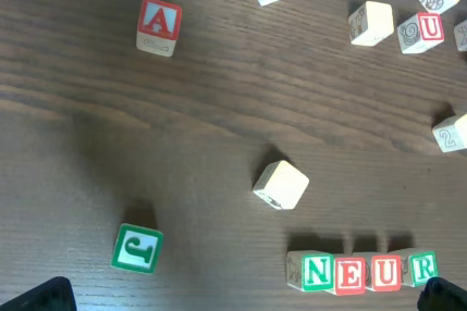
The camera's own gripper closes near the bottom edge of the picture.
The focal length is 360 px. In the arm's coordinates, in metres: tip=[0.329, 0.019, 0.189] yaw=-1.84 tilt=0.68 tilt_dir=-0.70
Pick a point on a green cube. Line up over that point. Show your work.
Green cube: at (138, 243)
Where the gripper would land: (161, 249)
Gap right in the picture ~ -0.019 m
Gap up in the picture ~ 0.006 m
Picture right, in the arm's axes = (cos(yaw), sin(yaw)) = (cos(-1.84), sin(-1.84)) = (-0.266, -0.964)
Picture up, in the arm's axes = (-sin(yaw), cos(yaw)) = (0.964, -0.266)
Move = gap right * picture right + gap up * picture up = -0.019 * (-0.266, -0.964) + 0.006 * (0.964, -0.266) = (0.011, 0.017) m
Goal = tip + move = (0.329, 0.019) + (0.011, 0.017) = (0.340, 0.036) m
Distance to move = sqrt(0.011**2 + 0.017**2) = 0.02025 m
Lined up before moving (within 0.02 m)? 0.02025 >= 0.02, so no
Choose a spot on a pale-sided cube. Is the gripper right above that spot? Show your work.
Pale-sided cube: at (370, 21)
Where the gripper would land: (161, 249)
Gap right in the picture ~ 0.180 m
Gap up in the picture ~ 0.213 m
Picture right, in the arm's axes = (cos(yaw), sin(yaw)) = (cos(-1.84), sin(-1.84)) = (-0.266, -0.964)
Picture up, in the arm's axes = (-sin(yaw), cos(yaw)) = (0.964, -0.266)
Move = gap right * picture right + gap up * picture up = 0.180 * (-0.266, -0.964) + 0.213 * (0.964, -0.266) = (0.157, -0.230) m
Goal = tip + move = (0.329, 0.019) + (0.157, -0.230) = (0.486, -0.211) m
Distance to move = sqrt(0.157**2 + (-0.230)**2) = 0.278 m
Lined up (within 0.02 m)? 0.278 >= 0.02, so no
